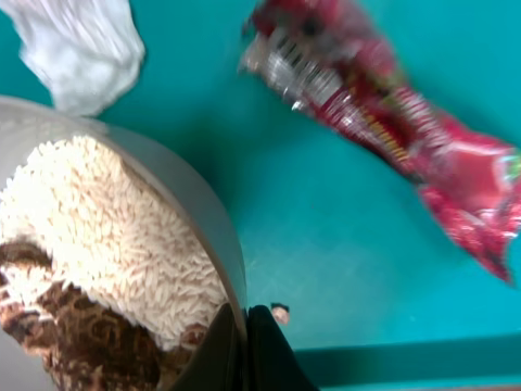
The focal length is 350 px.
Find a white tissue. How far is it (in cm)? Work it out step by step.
Position in the image: (84, 49)
Opposite edges: (21, 57), (142, 57)
Span in pixels = 142 - 21 = 121 px
Physical span ≈ 4.9 cm
Distance = focal length × physical span / span in pixels = 350 × 4.9 / 121 = 14.2 cm
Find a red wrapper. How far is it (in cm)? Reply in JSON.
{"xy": [443, 153], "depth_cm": 10.5}
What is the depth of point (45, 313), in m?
0.116
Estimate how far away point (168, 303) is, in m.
0.119
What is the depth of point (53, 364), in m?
0.114
